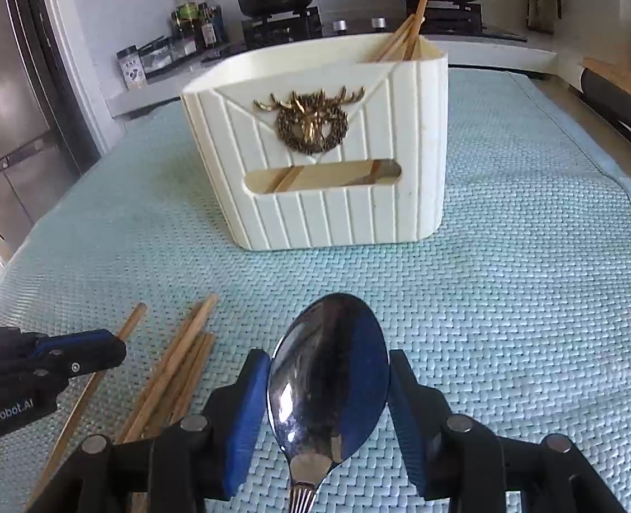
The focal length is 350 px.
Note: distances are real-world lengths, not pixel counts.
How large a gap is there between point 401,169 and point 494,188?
11.9 centimetres

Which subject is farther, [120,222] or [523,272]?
[120,222]

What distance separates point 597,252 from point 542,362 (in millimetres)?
116

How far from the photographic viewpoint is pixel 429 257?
0.222 meters

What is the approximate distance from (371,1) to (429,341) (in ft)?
3.796

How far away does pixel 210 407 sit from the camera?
8.4 centimetres

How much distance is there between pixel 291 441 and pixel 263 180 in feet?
0.505

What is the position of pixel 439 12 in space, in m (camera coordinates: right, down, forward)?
(0.293, -0.594, 0.638)

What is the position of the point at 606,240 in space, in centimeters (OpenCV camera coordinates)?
(22.8, -1.5, 19.9)

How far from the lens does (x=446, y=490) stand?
2.35 inches

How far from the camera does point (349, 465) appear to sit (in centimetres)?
13.5

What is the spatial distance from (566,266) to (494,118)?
0.260 metres

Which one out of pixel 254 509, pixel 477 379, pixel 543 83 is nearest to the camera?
pixel 254 509

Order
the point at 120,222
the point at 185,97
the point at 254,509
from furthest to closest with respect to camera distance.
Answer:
the point at 120,222, the point at 185,97, the point at 254,509

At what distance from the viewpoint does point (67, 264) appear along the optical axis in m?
0.294

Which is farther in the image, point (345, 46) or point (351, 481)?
point (345, 46)

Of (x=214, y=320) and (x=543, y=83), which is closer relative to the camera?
(x=214, y=320)

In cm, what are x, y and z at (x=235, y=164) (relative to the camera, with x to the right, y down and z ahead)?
(-4.8, -5.5, 19.8)

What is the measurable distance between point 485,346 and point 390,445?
74 mm

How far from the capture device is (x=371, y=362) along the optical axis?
10.2 cm

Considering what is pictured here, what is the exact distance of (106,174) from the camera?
0.447m

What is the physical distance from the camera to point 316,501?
0.407 feet

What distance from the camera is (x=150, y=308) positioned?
0.752ft
